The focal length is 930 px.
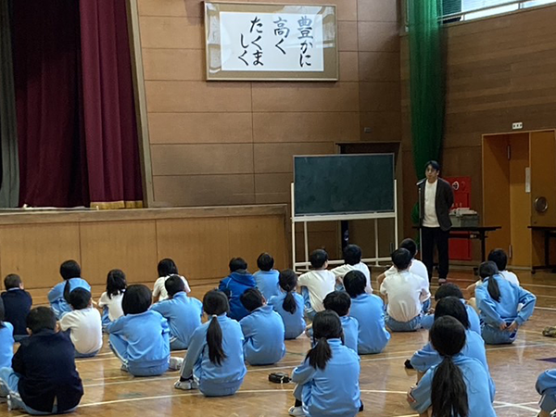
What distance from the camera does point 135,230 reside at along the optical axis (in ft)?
43.2

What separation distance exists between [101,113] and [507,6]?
6.51 m

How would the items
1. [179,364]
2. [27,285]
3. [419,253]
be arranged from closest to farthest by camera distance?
[179,364] → [27,285] → [419,253]

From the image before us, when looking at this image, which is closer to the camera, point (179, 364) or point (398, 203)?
point (179, 364)

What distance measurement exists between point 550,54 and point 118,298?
785cm

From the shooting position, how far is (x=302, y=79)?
1538 cm

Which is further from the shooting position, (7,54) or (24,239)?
(7,54)

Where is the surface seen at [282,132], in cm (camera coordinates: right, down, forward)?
(7, -126, 1540)

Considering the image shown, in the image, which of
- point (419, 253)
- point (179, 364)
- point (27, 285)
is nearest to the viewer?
point (179, 364)

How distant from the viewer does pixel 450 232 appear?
14.4 meters

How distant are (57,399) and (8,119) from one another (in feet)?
41.1

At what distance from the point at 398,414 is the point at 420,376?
345 mm

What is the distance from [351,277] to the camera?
763cm

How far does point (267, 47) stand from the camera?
15.1 metres

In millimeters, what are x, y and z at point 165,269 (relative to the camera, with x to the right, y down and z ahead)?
(-1104, 595, 9133)

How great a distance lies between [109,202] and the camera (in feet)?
47.5

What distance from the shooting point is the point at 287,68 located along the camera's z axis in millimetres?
15281

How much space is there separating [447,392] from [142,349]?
355cm

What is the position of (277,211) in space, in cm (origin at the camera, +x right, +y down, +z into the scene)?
(-1, 5, 1400)

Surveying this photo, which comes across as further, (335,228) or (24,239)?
(335,228)

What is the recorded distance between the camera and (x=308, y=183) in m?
14.2

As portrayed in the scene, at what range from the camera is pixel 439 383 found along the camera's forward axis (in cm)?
421

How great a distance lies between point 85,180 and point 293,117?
4.03 meters
